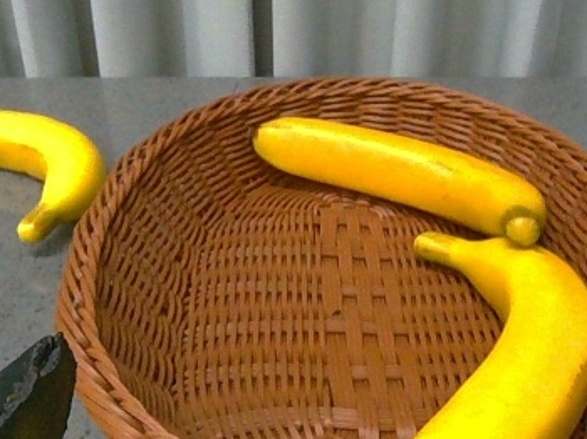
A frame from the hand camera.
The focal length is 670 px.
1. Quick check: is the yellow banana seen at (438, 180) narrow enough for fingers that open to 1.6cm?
no
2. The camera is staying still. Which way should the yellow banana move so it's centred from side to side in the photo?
left
